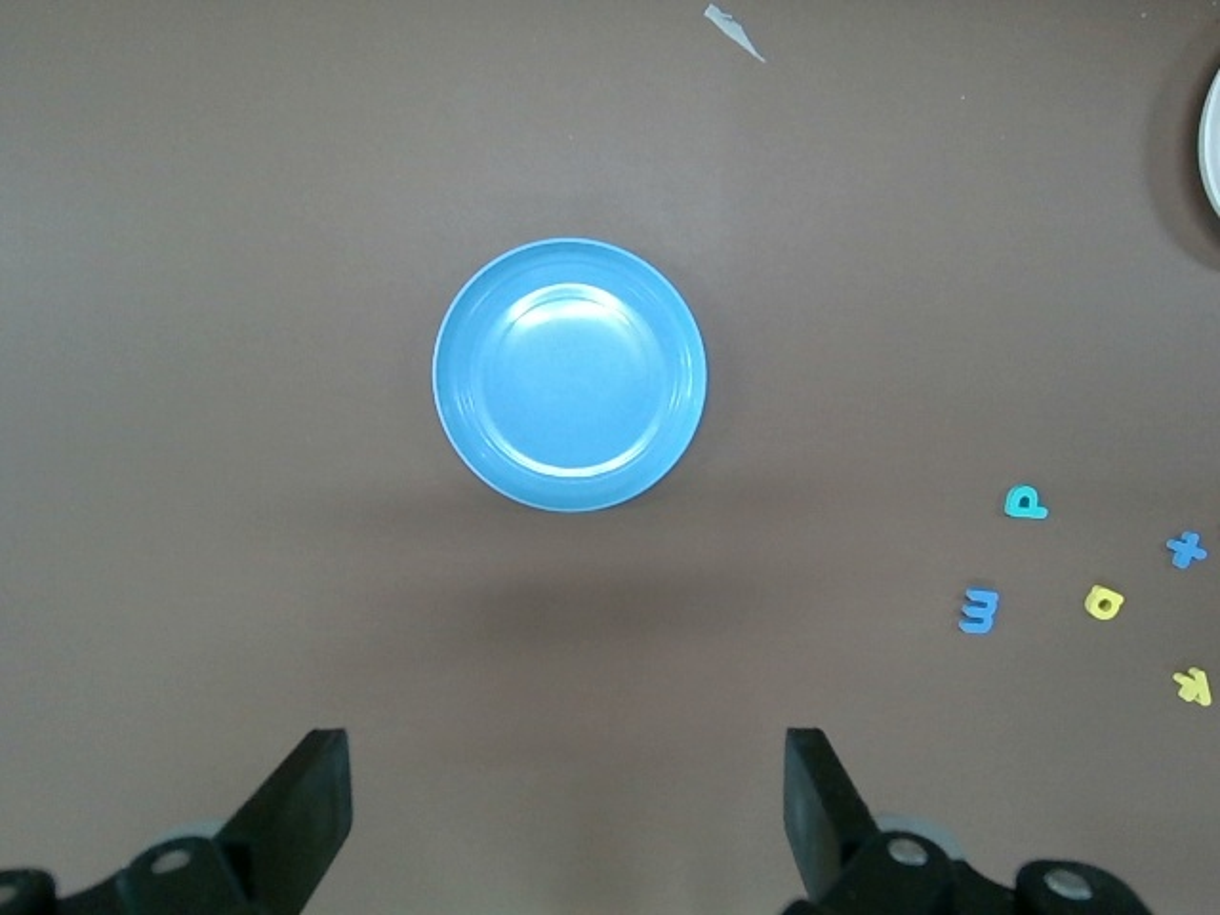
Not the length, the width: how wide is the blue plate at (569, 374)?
19.9 cm.
